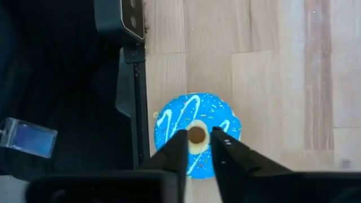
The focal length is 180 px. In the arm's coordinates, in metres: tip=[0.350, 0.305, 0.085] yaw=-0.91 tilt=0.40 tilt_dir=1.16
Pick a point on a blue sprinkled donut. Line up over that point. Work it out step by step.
Blue sprinkled donut: at (197, 135)
Going straight down, the gripper lands at: (205, 122)
Offset right in the image ≈ -0.008 m
Offset up in the image ≈ -0.012 m
Image right, in the arm's axes = (cos(yaw), sin(yaw)) = (cos(-0.91), sin(-0.91)) = (0.614, -0.790)
Image up, in the arm's axes = (-sin(yaw), cos(yaw)) = (0.790, 0.614)
Move = offset right × image right + offset up × image up = -0.008 × (0.614, -0.790) + (-0.012) × (0.790, 0.614) = (-0.014, -0.001) m
Goal = tip + move = (0.350, 0.305) + (-0.014, -0.001) = (0.336, 0.304) m
Length of the move = √((-0.014)² + (-0.001)²) = 0.014 m
Lined up before the move (within 0.02 m)? 0.014 < 0.02, so yes
